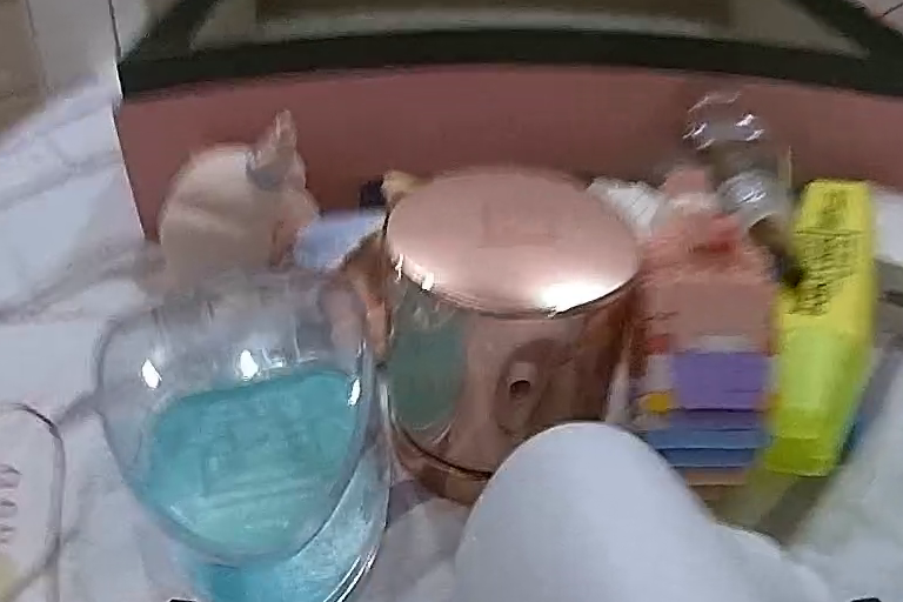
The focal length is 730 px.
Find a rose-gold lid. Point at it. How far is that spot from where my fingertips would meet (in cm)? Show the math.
Where the fingertips would meet: pixel (516, 585), depth: about 13.1 cm
Rose-gold lid: pixel (499, 241), depth: about 12.3 cm
Ahead = object depth - fingertip depth = 12.3 - 13.1 = -0.8 cm
Right of the fingertips: about -0.3 cm
Down from the fingertips: about -6.1 cm
Straight-line distance = sqrt(ahead^2 + right^2 + down^2) = sqrt((-0.8)^2 + (-0.3)^2 + (-6.1)^2) = 6.2 cm
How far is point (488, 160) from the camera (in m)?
0.21
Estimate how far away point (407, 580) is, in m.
0.12
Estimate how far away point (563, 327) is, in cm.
11.6
